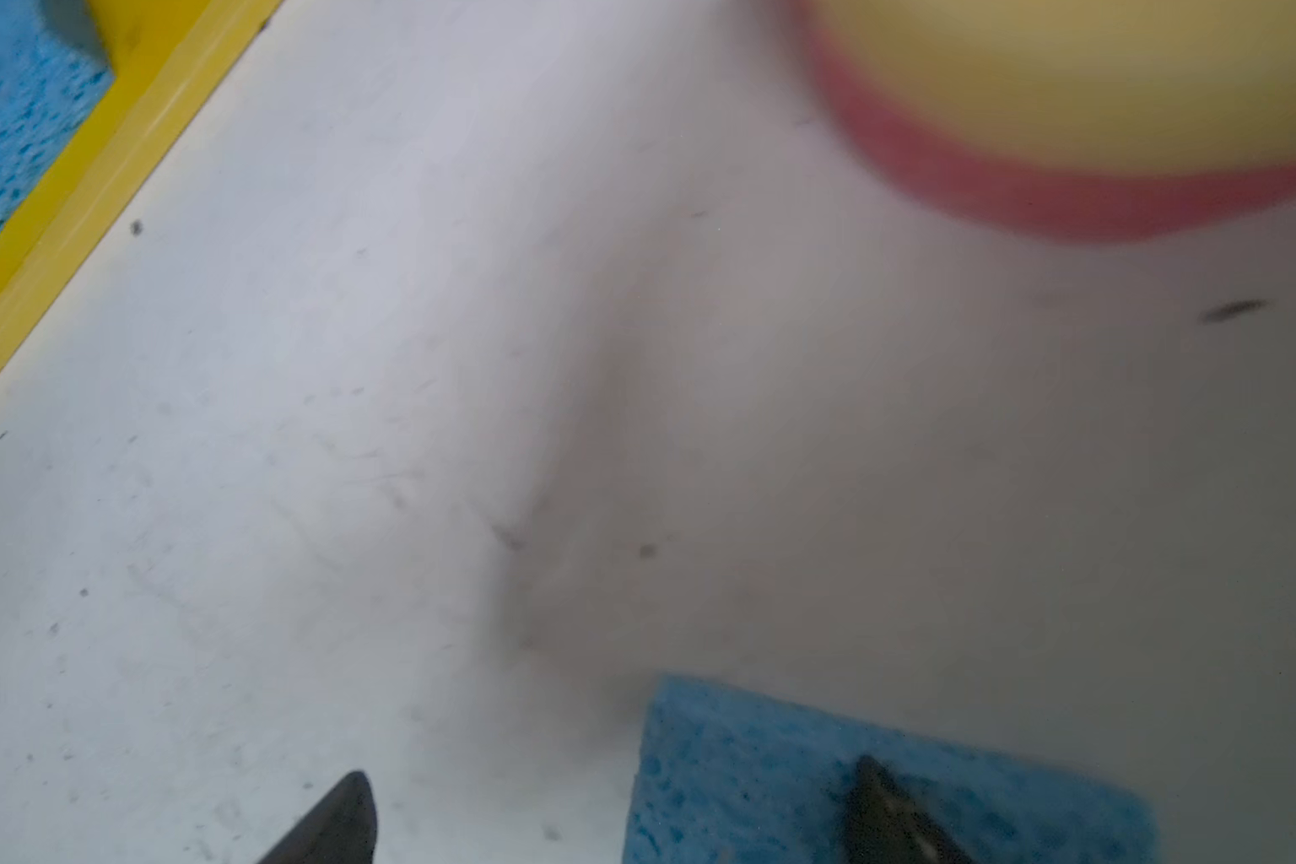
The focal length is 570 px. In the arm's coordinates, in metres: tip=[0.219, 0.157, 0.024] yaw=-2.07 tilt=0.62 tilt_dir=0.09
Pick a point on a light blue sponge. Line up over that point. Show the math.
Light blue sponge: at (769, 850)
Where the gripper would land: (626, 780)
Error right in the image ≈ 0.025 m
Error up in the image ≈ -0.007 m
Image right, in the arm's axes = (cos(yaw), sin(yaw)) = (cos(-2.07), sin(-2.07)) = (-0.479, -0.878)
Image up, in the arm's axes = (-sin(yaw), cos(yaw)) = (0.878, -0.479)
Move = error right × image right + error up × image up = 0.025 × (-0.479, -0.878) + (-0.007) × (0.878, -0.479) = (-0.018, -0.019) m
Target = tip + move = (0.219, 0.157) + (-0.018, -0.019) = (0.201, 0.138) m
Distance to move = √((-0.018)² + (-0.019)²) = 0.026 m
Already lined up (within 0.02 m)? 0.026 ≥ 0.02, so no
